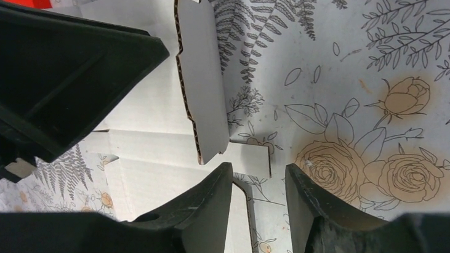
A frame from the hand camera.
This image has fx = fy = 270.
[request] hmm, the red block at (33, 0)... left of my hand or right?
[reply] left
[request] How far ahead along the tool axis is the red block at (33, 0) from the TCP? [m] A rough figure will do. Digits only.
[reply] 0.14
